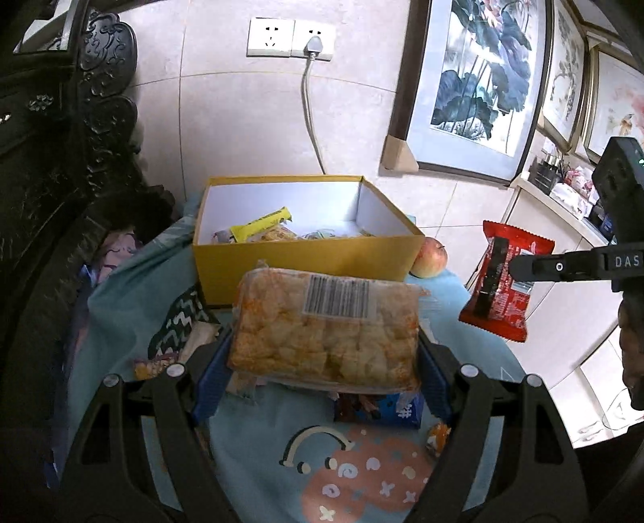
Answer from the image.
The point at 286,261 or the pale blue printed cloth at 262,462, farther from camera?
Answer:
The point at 286,261.
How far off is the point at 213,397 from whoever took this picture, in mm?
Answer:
About 72mm.
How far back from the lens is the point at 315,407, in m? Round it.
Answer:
About 0.25m.
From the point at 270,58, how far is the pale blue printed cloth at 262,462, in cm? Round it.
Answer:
About 62cm.
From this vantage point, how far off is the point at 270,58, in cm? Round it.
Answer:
About 36cm.
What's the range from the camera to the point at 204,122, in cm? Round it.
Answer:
About 40cm.
